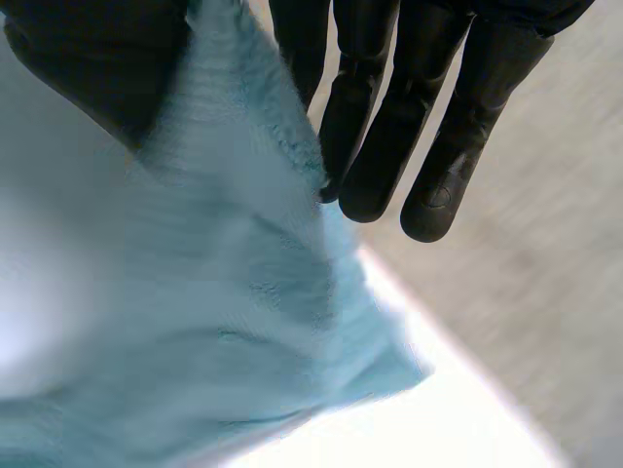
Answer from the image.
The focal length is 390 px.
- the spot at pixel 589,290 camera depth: 51.2 centimetres
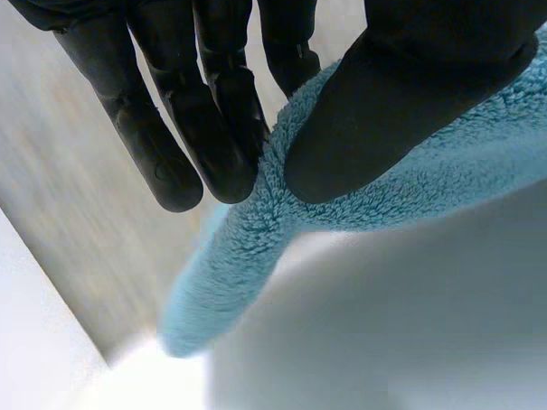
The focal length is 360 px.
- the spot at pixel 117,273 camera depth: 61.8 centimetres
